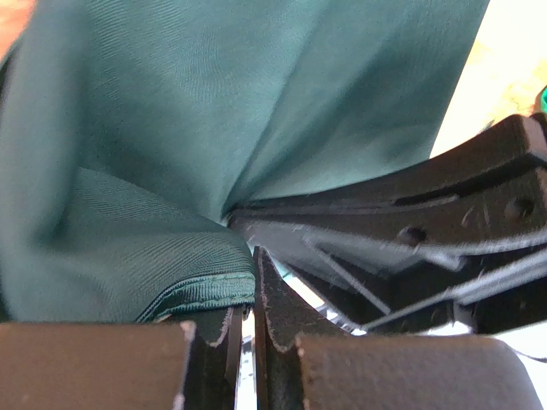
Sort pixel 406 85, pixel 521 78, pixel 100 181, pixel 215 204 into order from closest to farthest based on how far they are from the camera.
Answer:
pixel 100 181 < pixel 215 204 < pixel 406 85 < pixel 521 78

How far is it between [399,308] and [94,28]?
0.143 metres

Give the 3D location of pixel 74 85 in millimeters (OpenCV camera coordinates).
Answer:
(-52, -31, 94)

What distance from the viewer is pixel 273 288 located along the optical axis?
9.8cm

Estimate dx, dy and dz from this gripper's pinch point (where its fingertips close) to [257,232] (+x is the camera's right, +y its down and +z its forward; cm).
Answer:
(0.2, -0.8, 1.6)

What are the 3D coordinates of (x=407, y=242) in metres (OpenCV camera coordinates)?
(0.047, 0.013, 0.133)

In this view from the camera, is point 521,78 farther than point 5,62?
Yes

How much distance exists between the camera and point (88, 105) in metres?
0.101

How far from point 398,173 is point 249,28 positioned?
0.262 ft

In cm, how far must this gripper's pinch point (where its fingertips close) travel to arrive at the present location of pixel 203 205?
2.8

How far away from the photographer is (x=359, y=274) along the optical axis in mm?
160

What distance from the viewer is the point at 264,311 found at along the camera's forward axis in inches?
3.25

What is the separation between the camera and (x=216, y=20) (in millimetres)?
109

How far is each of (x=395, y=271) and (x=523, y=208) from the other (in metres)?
0.056

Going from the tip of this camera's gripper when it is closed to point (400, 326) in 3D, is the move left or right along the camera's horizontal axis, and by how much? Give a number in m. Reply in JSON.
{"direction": "right", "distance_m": 0.061}

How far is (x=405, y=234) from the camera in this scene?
0.136 meters

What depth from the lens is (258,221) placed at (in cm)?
16.0

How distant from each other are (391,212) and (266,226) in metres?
0.051

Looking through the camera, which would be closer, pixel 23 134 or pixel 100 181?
pixel 23 134

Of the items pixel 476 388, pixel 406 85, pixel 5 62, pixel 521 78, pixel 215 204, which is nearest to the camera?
pixel 476 388

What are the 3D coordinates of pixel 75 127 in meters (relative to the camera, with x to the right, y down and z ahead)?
(-0.056, -0.022, 0.101)

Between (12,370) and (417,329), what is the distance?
14.5cm

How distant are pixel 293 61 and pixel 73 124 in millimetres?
80

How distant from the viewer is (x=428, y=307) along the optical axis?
5.71 inches

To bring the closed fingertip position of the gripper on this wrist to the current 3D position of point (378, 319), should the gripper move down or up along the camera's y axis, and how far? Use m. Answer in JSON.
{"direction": "down", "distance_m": 0.029}

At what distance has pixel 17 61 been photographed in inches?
3.30

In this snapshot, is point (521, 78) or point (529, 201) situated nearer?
point (529, 201)
